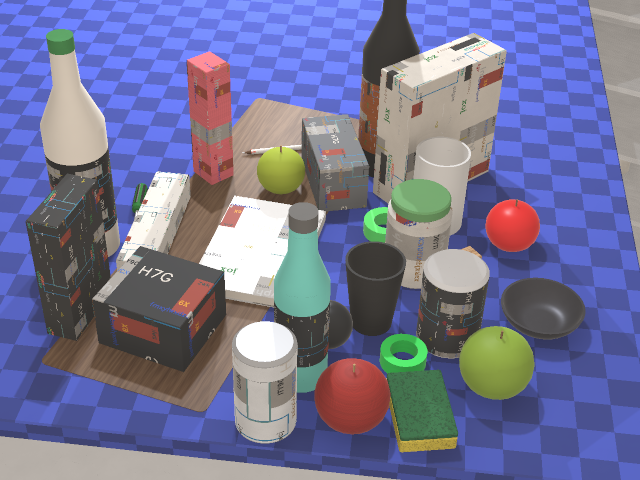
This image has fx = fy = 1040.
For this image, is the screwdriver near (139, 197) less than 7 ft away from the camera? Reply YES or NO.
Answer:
YES
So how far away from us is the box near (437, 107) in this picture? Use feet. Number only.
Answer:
4
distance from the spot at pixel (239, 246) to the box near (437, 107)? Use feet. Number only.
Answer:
1
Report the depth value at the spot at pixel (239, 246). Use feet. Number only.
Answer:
4
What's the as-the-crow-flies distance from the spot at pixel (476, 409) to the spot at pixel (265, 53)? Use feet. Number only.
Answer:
3
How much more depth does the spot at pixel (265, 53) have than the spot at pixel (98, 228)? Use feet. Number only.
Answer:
2
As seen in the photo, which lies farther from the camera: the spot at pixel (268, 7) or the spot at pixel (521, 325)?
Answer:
spot at pixel (268, 7)
